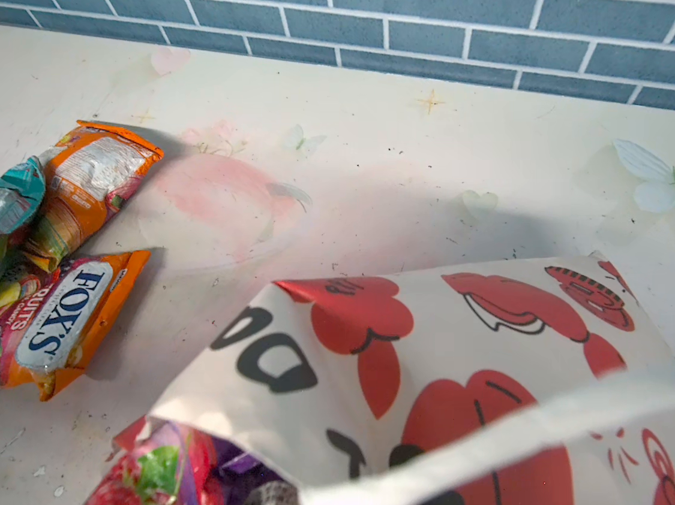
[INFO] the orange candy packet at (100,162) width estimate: 12.6 cm
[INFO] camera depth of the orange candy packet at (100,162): 38.2 cm
